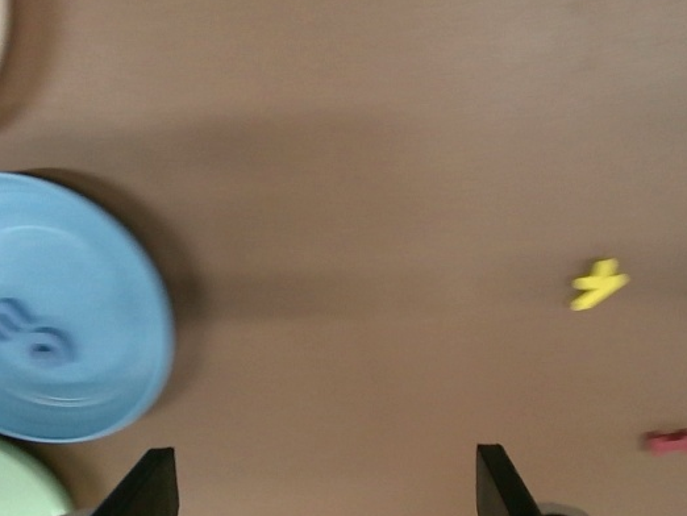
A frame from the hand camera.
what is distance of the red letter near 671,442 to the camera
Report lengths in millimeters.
359 mm

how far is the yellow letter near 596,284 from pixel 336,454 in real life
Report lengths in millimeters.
228 mm

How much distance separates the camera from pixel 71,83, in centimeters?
32.0 cm

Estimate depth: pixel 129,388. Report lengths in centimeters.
36.6 cm

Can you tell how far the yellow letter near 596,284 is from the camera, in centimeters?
32.5 cm

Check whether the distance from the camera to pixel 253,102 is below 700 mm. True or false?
true

